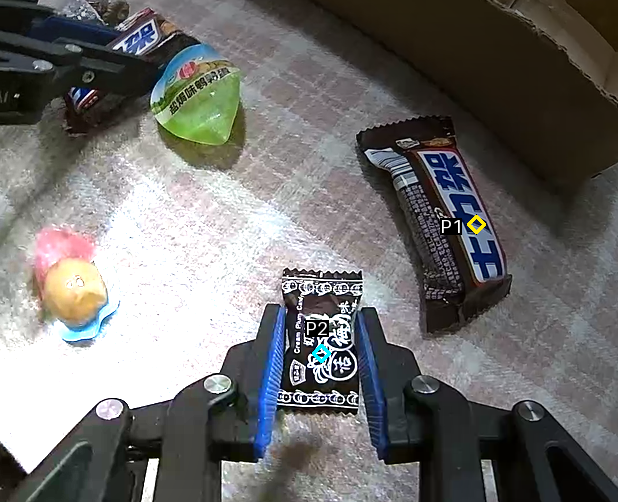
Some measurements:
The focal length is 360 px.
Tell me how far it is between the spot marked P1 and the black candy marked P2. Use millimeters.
70
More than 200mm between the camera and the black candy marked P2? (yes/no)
No.
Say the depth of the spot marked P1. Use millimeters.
116
